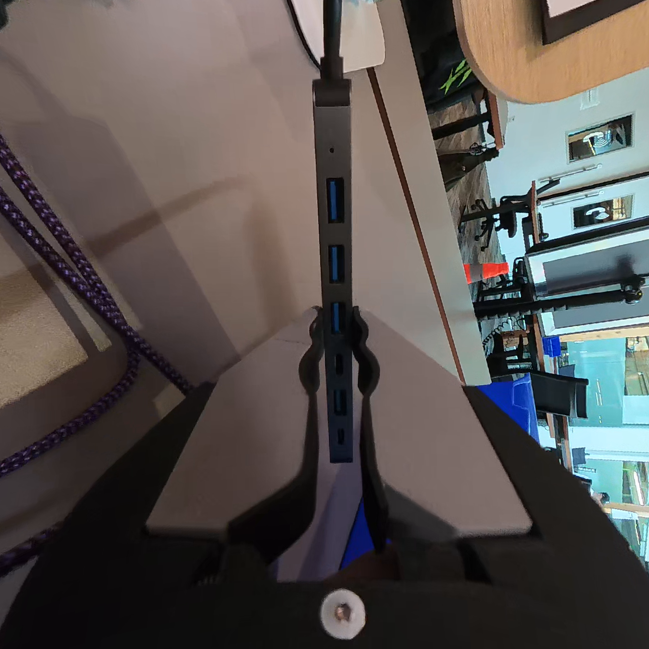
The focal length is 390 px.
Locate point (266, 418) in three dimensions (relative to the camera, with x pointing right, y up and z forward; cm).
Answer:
(-1.2, -2.1, 8.4)

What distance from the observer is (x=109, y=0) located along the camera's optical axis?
143mm

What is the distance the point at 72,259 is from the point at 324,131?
81 mm

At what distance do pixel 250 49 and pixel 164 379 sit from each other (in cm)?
17.2

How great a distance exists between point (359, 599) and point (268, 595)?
0.012 metres

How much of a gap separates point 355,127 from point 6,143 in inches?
9.63

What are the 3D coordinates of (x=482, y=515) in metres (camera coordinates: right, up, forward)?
(0.027, -0.033, 0.063)

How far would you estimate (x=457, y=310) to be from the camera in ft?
1.763

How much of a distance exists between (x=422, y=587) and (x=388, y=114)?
40.4 cm

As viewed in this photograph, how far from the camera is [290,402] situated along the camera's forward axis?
0.089m

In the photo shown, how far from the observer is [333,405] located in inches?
5.74

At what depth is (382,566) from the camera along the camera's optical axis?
0.419ft

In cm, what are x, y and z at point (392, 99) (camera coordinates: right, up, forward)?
(6.8, 21.7, 39.0)

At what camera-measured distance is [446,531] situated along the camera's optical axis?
2.40 inches

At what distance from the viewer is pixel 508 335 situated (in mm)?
3945

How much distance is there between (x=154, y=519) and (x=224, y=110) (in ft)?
0.585

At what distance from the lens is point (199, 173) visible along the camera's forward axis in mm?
168

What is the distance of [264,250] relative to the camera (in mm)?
198
